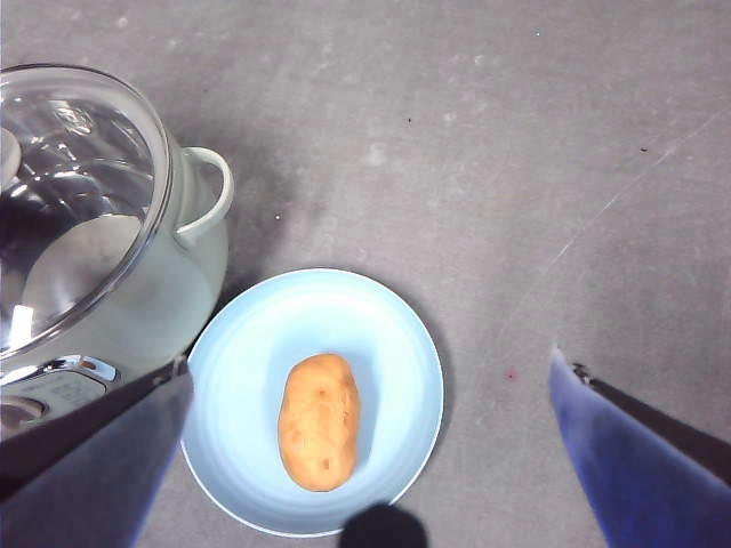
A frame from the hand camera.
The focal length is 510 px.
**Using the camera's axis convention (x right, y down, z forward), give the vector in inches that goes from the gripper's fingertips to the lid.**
(-10.1, -4.1, 12.8)

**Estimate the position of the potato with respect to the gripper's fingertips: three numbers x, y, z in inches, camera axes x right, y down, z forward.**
(-1.4, 2.6, 8.6)

